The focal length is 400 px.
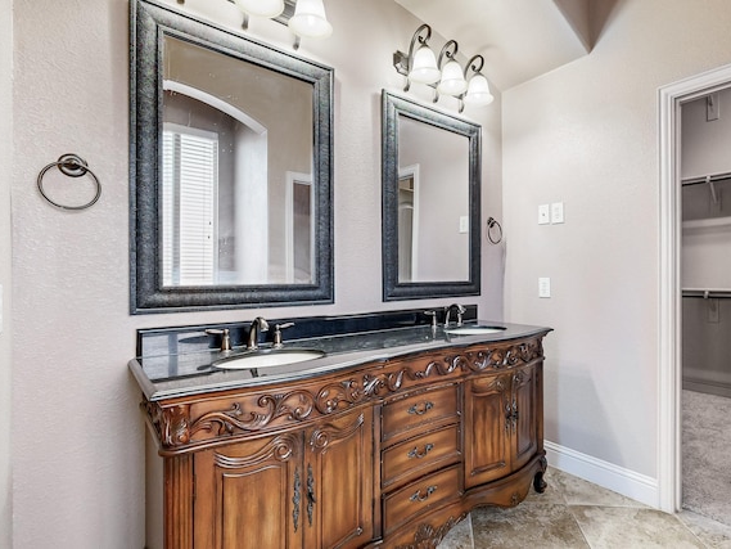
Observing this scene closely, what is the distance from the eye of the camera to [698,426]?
9.97ft

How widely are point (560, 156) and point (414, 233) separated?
1029 mm

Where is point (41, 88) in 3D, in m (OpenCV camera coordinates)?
(-1.01, -0.58, 1.21)

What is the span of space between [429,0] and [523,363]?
6.30 ft

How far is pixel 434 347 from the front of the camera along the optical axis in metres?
1.56

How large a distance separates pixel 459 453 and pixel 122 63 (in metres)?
1.93

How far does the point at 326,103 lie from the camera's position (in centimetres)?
184

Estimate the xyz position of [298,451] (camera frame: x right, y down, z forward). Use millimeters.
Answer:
(-199, 526, 1185)

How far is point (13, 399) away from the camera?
1.16 m

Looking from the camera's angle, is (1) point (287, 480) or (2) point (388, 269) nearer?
(1) point (287, 480)

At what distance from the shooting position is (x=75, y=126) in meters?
1.27

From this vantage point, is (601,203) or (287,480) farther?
(601,203)

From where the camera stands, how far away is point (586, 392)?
2.32m

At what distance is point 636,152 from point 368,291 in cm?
156

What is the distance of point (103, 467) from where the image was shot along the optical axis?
1303 millimetres

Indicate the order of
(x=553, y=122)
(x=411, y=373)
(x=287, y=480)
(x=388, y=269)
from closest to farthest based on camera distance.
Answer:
(x=287, y=480)
(x=411, y=373)
(x=388, y=269)
(x=553, y=122)

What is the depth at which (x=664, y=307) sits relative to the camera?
2017 mm

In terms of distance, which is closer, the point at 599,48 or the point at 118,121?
the point at 118,121

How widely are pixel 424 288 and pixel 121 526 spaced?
166 centimetres

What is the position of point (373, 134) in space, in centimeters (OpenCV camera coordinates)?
(4, -71, 203)

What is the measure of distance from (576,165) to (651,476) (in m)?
1.69

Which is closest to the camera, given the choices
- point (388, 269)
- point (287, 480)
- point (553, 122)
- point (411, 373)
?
point (287, 480)

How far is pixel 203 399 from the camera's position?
1025 mm
